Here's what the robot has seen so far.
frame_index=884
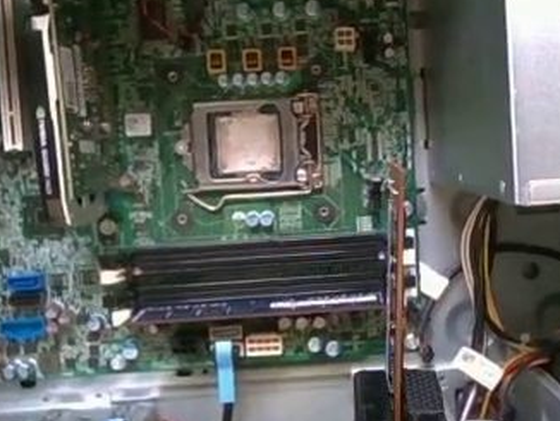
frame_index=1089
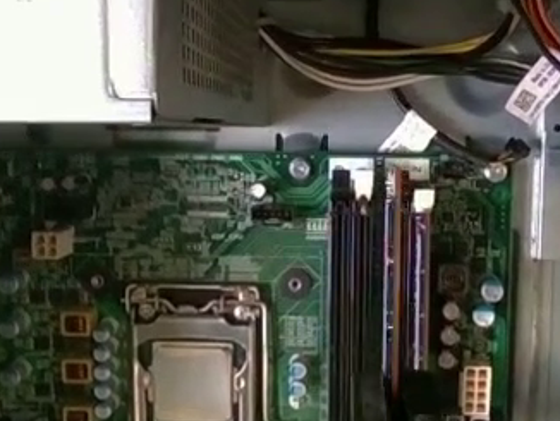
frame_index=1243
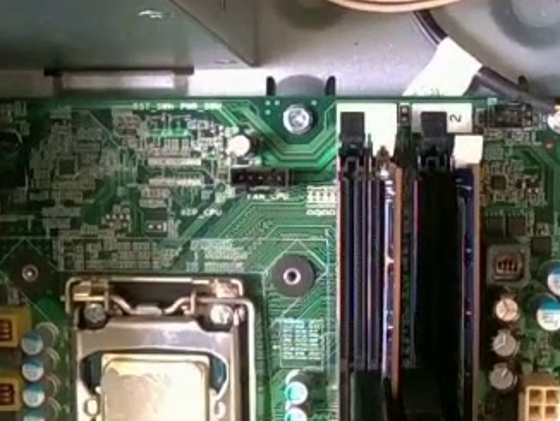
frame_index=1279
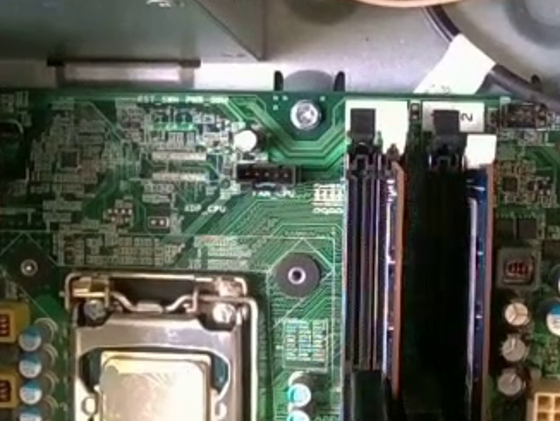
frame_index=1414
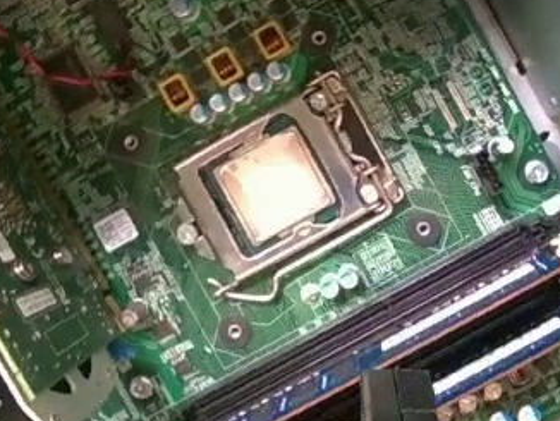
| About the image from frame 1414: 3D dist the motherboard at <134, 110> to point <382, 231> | 0.096 metres |
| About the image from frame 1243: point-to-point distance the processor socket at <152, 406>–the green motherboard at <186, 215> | 0.054 metres |
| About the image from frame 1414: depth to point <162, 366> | 0.246 metres |
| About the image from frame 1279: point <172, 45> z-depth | 0.167 metres |
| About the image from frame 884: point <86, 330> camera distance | 0.373 metres |
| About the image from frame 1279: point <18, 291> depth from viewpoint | 0.197 metres |
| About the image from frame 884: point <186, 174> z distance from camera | 0.364 metres |
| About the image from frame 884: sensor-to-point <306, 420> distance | 0.391 metres |
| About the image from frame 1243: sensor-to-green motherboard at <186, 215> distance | 0.193 metres |
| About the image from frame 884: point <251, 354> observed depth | 0.360 metres |
